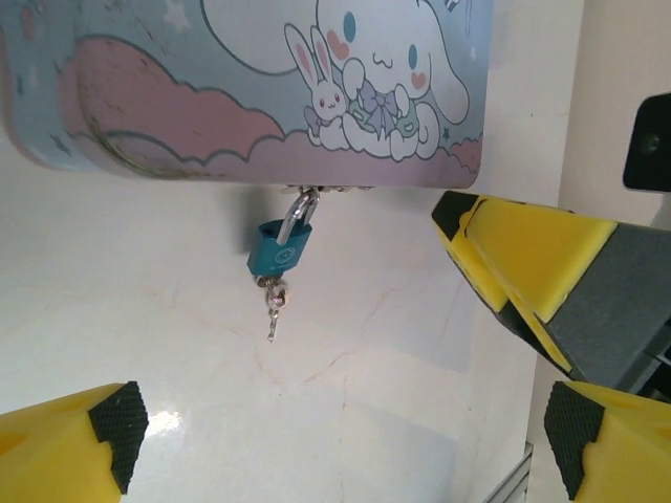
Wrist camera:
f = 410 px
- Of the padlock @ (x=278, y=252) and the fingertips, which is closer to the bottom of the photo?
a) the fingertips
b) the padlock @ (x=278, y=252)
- a
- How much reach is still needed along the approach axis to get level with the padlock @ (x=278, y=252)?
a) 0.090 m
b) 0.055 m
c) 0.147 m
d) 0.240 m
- a
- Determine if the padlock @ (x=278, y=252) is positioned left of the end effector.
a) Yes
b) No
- a
